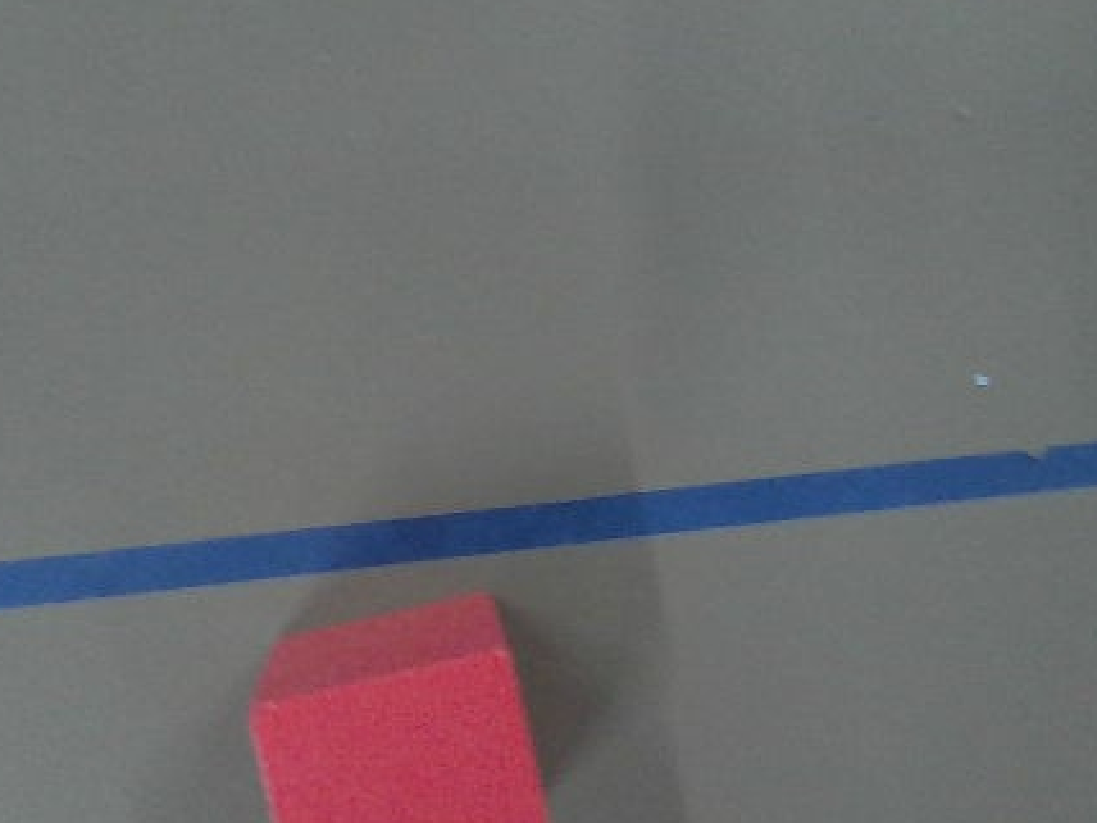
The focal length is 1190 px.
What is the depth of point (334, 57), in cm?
25.4
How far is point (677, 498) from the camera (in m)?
0.262
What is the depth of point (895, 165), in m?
0.261
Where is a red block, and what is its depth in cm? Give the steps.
Location: (398, 770)
Edges: (273, 812), (532, 752)
Size in the image = √((532 - 273)² + (812 - 752)²) = 266 px
Physical size ≈ 4.7 cm
Depth = focal length × physical size / size in the image = 1190 × 4.7 / 266 = 21.0 cm
